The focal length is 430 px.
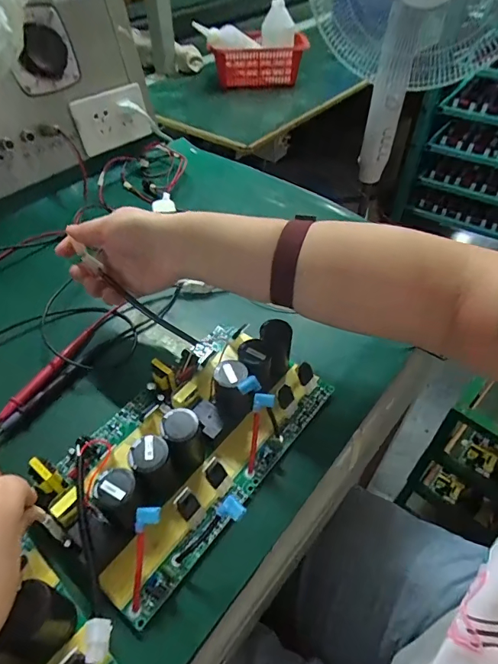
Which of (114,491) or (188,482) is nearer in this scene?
(114,491)

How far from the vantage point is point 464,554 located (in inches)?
18.88

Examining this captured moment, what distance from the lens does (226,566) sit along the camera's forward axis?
309 mm

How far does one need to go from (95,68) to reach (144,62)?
0.425 m

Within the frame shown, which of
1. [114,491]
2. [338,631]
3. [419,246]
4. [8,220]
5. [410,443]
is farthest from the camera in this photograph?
[410,443]

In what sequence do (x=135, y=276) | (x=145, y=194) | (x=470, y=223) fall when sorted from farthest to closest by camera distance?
(x=470, y=223) → (x=145, y=194) → (x=135, y=276)

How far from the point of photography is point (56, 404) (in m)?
0.390

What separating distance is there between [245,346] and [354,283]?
0.109 meters

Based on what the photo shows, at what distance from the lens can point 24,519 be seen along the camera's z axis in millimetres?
287

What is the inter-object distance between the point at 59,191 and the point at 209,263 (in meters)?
0.374

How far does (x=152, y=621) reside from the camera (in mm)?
281

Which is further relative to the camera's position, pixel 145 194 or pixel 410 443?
pixel 410 443

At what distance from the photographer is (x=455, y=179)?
4.101 feet

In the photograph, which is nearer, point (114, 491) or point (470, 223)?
point (114, 491)

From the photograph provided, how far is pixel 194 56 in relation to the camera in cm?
94.1

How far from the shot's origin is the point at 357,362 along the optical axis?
1.414ft

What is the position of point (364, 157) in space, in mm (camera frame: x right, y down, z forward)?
(249, -375, 917)

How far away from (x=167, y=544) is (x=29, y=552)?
98mm

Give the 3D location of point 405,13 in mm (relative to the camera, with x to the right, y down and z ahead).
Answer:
(239, -487, 652)

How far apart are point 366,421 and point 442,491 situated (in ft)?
1.901

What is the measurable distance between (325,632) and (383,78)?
0.821 m

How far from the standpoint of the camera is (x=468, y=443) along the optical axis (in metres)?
0.777

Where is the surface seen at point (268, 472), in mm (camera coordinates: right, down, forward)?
(16, 115, 349)
